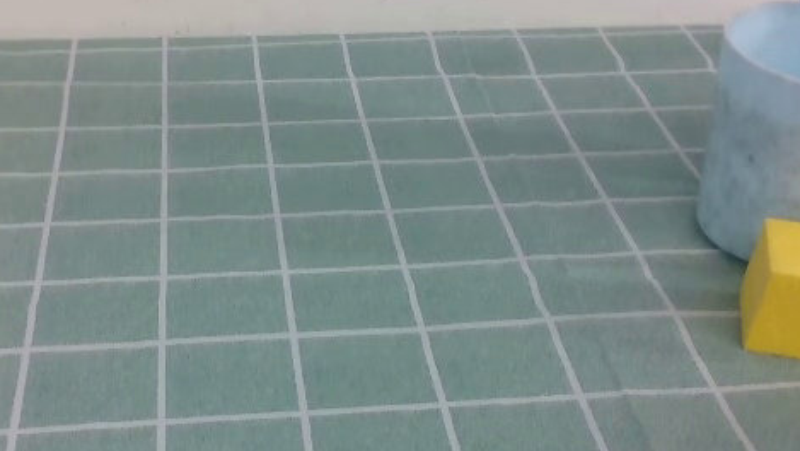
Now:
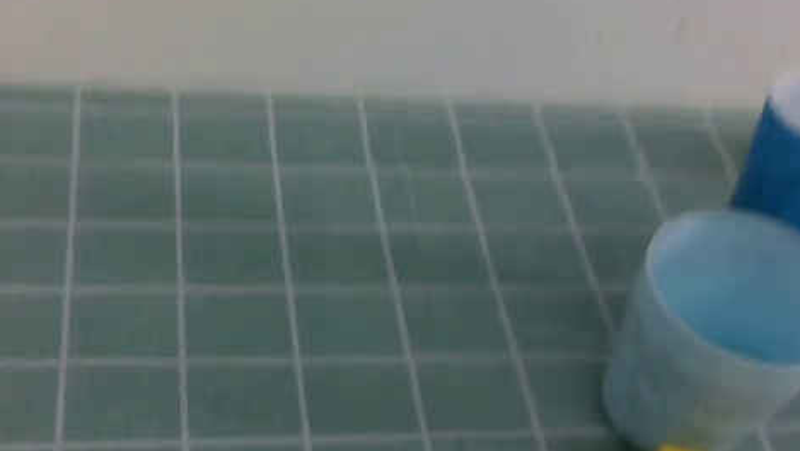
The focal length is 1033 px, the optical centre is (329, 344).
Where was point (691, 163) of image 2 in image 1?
hidden
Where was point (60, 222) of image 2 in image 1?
[154, 125]
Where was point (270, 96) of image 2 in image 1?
[343, 35]
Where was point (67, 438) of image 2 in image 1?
[172, 272]
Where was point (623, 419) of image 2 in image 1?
[723, 229]
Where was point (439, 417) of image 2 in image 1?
[534, 246]
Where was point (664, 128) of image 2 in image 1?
hidden
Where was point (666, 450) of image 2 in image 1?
[770, 223]
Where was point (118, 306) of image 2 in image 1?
[213, 180]
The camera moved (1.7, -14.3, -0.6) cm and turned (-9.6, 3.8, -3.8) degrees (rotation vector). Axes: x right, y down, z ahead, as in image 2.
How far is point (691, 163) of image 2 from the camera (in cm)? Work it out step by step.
In image 1: hidden, so can't triangulate
Depth by eye ~ 58.1 cm
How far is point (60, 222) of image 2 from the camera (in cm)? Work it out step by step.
In image 1: (154, 125)
Lens distortion: small
Corrected for the turn = (154, 125) rotated by (9.6, -3.8, 3.8) degrees = (93, -83)
Shift in y = -83 - 222 = -305 px
Pixels from centre = -83 - 344 = -427 px
Depth = (focal length * move down - pixels from centre * move ahead) / shift = (1033 * (-14.3) - (-427) * (-0.6)) / (-305) = (-14771.9 - 256.2) / (-305) = -15028.1 / (-305) = 49.3 cm
